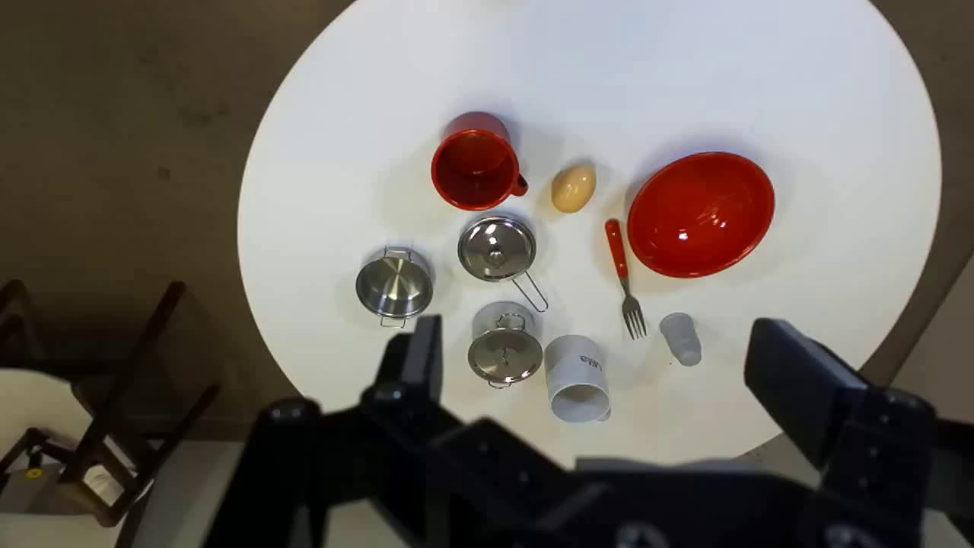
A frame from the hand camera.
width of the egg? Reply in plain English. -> It measures about 51 mm.
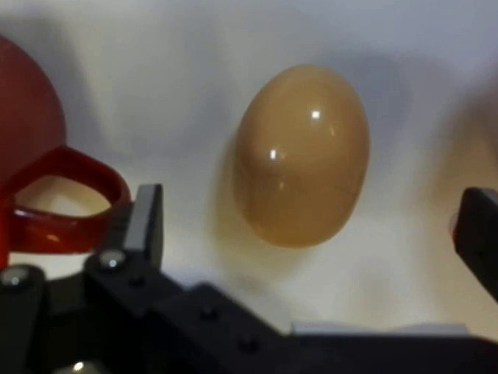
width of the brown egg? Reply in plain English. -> It measures about 44 mm.
